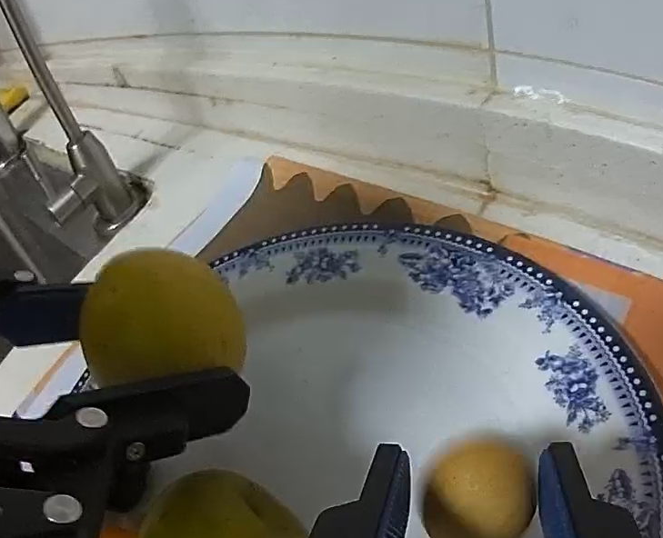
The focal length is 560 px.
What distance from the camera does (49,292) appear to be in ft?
0.510

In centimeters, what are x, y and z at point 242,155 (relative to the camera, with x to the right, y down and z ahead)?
(-5.2, -6.3, 31.2)

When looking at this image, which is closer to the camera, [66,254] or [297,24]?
[297,24]

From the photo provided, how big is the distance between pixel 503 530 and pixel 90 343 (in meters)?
0.121

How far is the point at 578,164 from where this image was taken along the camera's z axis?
0.195 metres

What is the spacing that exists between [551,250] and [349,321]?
0.077 m

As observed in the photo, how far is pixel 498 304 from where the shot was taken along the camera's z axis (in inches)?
7.08

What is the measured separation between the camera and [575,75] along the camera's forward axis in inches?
7.30

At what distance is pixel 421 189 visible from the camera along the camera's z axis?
242 mm

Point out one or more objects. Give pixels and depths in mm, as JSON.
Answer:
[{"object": "small tan fruit", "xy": [479, 495], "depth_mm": 120}, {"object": "steel tap", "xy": [33, 60], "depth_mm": 262}, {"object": "large yellow-green fruit", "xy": [163, 316], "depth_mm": 151}, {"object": "blue-and-white plate", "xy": [593, 375], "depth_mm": 150}]

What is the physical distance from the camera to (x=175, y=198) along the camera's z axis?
0.308 meters

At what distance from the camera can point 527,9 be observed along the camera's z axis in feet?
0.589

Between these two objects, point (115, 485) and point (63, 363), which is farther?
point (63, 363)

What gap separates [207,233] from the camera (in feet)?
0.888

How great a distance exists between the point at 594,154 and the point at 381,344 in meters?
0.105

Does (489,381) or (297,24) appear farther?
(297,24)

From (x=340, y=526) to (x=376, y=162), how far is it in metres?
0.202

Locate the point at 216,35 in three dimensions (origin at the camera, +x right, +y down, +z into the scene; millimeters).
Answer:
(-74, -137, 310)
